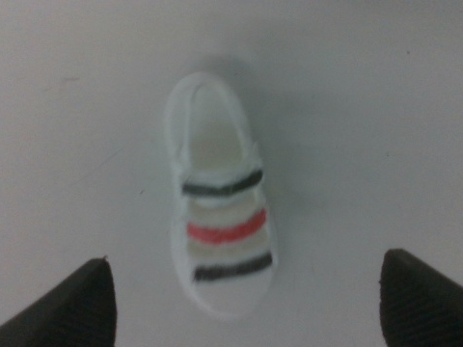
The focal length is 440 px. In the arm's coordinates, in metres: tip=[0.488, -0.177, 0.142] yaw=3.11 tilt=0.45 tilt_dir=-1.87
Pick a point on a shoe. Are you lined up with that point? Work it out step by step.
Shoe: at (219, 231)
Going straight down, the gripper lands at: (218, 238)
Error right in the image ≈ 0.001 m
Error up in the image ≈ 0.003 m
Image right, in the arm's axes = (cos(yaw), sin(yaw)) = (cos(3.11), sin(3.11)) = (-1.000, 0.032)
Image up, in the arm's axes = (-sin(yaw), cos(yaw)) = (-0.032, -1.000)
Move = error right × image right + error up × image up = 0.001 × (-1.000, 0.032) + 0.003 × (-0.032, -1.000) = (-0.001, -0.003) m
New position = tip + move = (0.488, -0.177) + (-0.001, -0.003) = (0.487, -0.180) m
Distance to move = √((-0.001)² + (-0.003)²) = 0.003 m
Lined up (within 0.02 m)? 0.003 < 0.02, so yes
